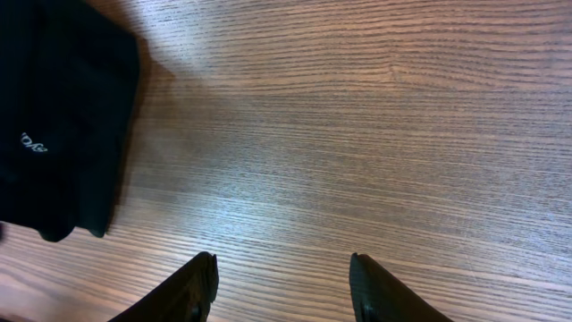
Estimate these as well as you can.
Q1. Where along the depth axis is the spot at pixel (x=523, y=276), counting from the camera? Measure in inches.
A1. ~7.2 in

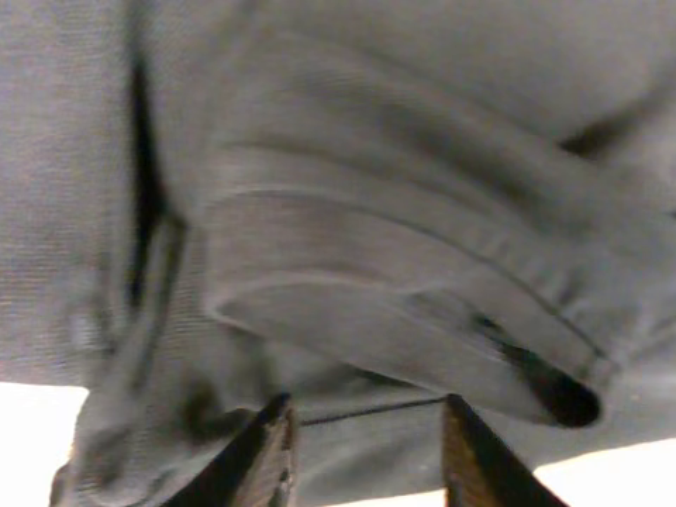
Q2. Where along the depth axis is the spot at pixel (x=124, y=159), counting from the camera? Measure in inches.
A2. ~4.2 in

